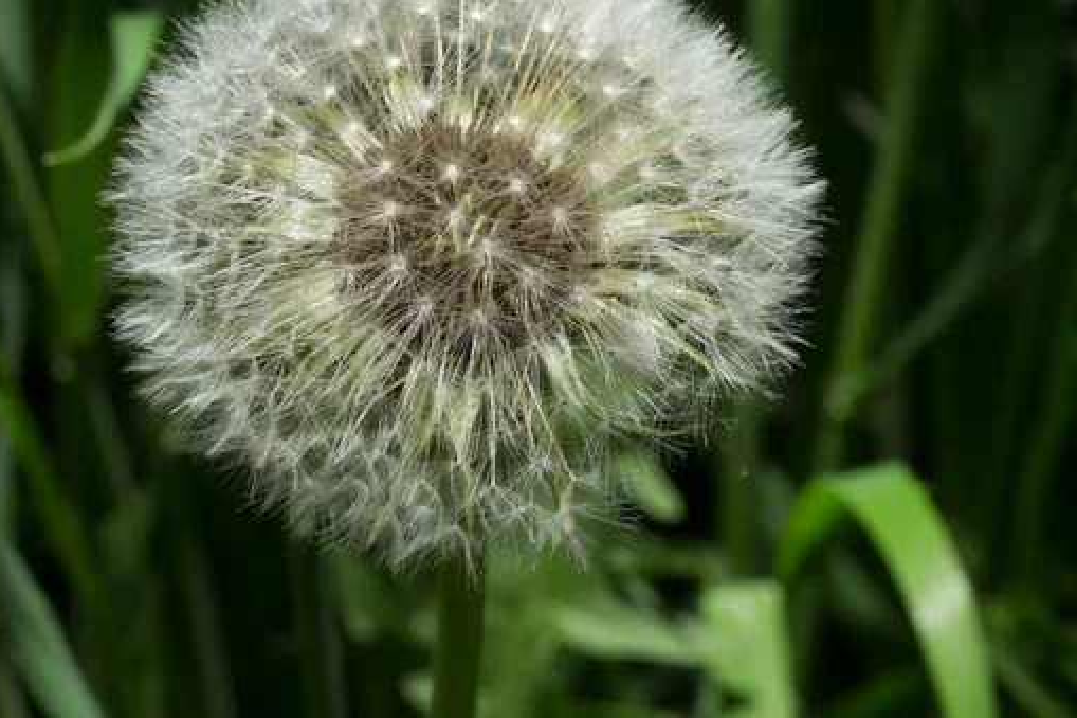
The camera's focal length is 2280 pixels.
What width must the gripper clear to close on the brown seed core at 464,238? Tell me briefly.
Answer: Approximately 0.016 metres.
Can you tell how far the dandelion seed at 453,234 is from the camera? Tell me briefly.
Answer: Close to 0.145 metres.
